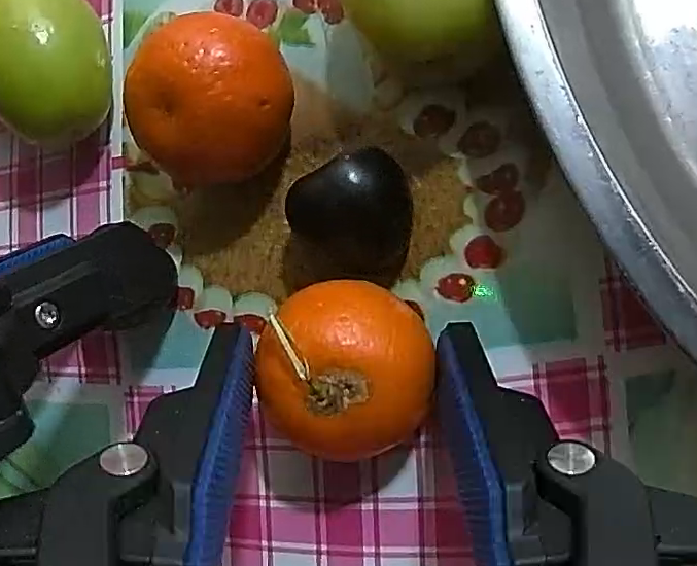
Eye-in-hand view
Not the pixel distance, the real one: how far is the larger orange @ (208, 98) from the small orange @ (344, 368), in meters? 0.061 meters.
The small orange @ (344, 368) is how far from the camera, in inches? 4.5 inches.
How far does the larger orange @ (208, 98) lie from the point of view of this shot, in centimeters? 12.4 centimeters.
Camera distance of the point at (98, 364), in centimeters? 16.8 centimeters.
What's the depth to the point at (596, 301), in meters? 0.129 meters.
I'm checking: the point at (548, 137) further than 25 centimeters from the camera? No.
